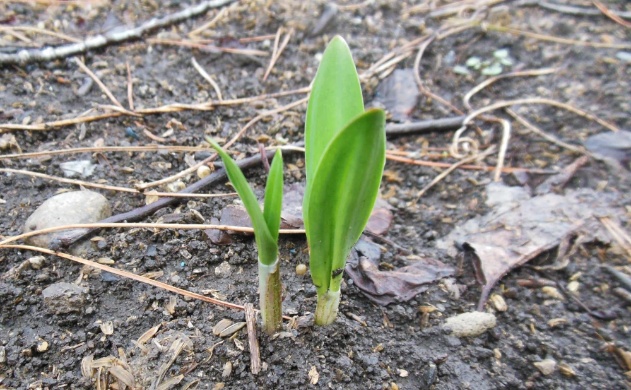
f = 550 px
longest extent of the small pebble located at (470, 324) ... 0.017 m
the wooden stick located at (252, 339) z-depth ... 0.173 m
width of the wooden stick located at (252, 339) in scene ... 0.003 m
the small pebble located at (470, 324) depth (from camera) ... 0.189 m
